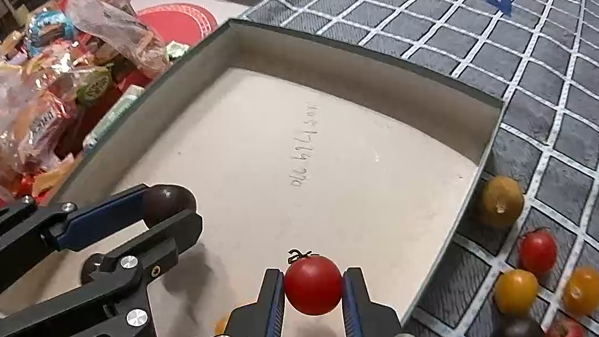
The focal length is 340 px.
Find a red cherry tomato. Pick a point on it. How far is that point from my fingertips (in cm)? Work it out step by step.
Where the fingertips would meet: pixel (313, 288), depth ≈ 12.9 cm
Red cherry tomato: pixel (311, 282), depth ≈ 11.2 cm
Forward = object depth - fingertip depth = 11.2 - 12.9 = -1.7 cm
Right of the fingertips ≈ -0.1 cm
Down from the fingertips ≈ -0.7 cm
Straight-line distance = sqrt(forward^2 + right^2 + down^2) = sqrt((-1.7)^2 + (-0.1)^2 + (-0.7)^2) = 1.8 cm
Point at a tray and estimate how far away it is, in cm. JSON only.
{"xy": [347, 154], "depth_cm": 18.9}
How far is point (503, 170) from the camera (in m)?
0.17
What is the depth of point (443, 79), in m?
0.17
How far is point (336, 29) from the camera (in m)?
0.26
